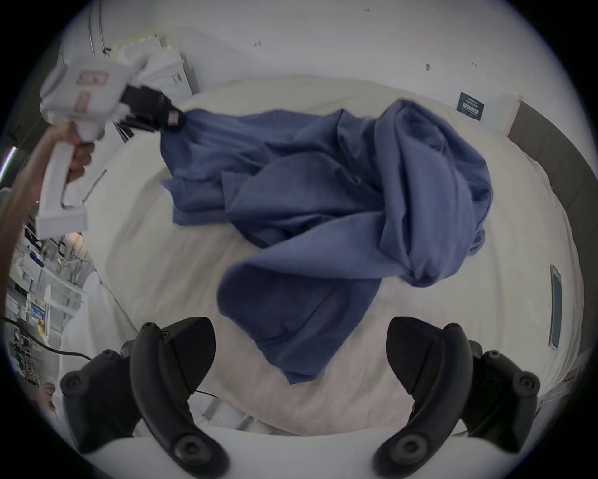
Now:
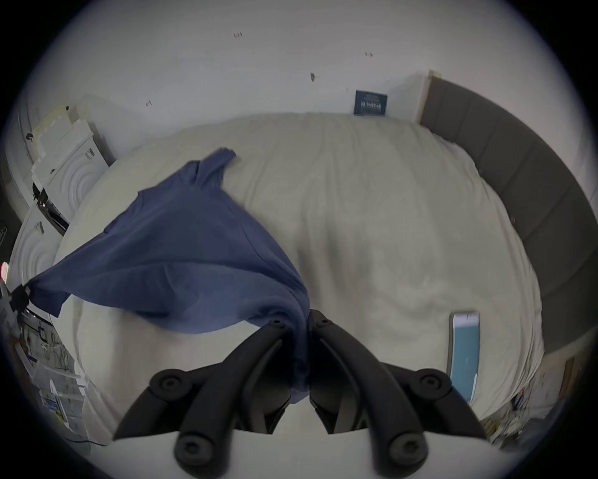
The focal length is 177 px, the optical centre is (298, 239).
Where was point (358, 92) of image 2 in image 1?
[462, 93]
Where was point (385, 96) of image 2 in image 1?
[482, 105]
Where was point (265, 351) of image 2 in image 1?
on the gripper
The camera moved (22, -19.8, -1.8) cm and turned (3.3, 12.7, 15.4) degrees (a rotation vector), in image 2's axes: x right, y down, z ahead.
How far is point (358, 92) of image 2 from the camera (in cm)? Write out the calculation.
Same point in image 1: (462, 93)
Lens distortion: too large to triangulate
Estimated depth ≈ 66.9 cm
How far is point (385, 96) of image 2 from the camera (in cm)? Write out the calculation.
Same point in image 1: (482, 105)
Lens distortion: too large to triangulate
Estimated depth ≈ 66.5 cm
